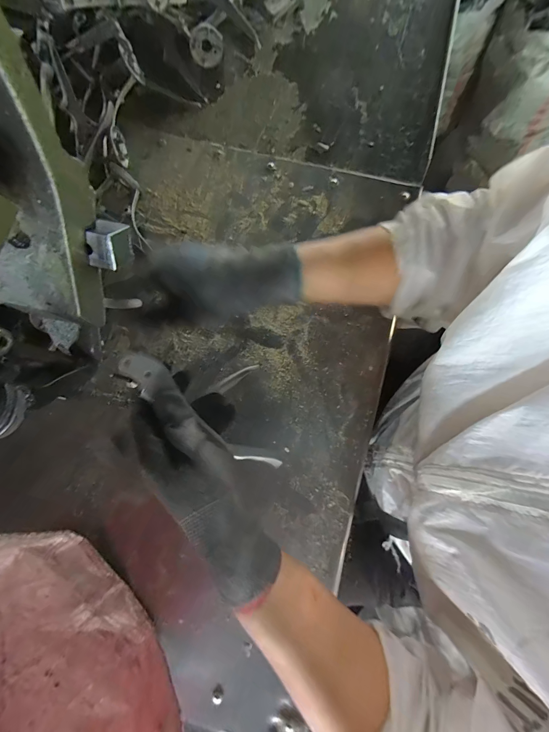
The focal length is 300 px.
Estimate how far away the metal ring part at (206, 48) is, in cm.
42.3
